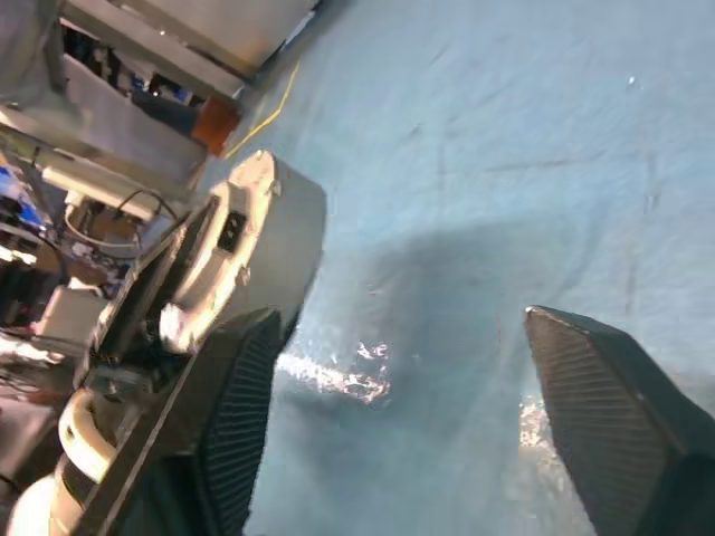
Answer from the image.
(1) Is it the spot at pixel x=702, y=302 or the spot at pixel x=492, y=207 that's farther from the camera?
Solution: The spot at pixel x=492, y=207 is deeper.
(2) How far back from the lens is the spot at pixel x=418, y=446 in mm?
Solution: Close to 193mm.
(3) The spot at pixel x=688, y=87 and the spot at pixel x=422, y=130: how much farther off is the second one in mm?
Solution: The spot at pixel x=422, y=130 is 144mm farther back.
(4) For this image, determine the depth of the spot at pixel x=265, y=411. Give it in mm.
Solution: I'd estimate 90mm.
